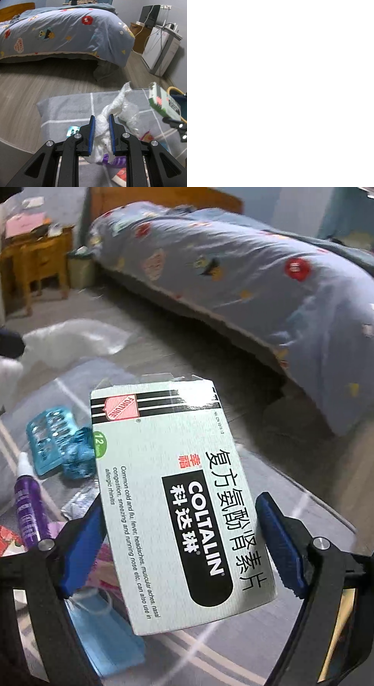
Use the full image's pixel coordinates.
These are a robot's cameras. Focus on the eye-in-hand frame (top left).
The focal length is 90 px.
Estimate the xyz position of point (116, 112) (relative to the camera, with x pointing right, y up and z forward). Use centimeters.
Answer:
(3.5, -2.9, 13.5)

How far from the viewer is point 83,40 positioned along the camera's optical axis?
559 mm

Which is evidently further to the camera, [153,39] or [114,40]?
[153,39]

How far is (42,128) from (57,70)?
649mm

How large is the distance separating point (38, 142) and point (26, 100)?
1.053ft

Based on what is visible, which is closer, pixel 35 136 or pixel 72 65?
pixel 35 136

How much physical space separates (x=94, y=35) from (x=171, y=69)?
1.03m

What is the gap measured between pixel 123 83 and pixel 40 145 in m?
0.77

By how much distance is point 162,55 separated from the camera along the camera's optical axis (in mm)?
768

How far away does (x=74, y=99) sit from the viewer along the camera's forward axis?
1.074 feet

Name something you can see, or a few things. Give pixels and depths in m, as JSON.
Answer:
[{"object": "bed", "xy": [60, 34], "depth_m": 0.539}, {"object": "gray rug", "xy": [66, 110], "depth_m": 0.296}, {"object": "box", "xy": [162, 104], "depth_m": 0.151}, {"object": "white tissue", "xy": [113, 107], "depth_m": 0.133}]

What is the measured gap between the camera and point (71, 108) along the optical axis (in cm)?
30.3

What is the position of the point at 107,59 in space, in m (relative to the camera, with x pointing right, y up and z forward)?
(0.091, 0.236, 0.610)

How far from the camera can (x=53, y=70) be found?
2.575ft

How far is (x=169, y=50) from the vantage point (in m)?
0.70

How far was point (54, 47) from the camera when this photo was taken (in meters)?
0.60

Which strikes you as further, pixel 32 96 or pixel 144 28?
pixel 144 28

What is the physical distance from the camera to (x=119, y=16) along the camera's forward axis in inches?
80.83
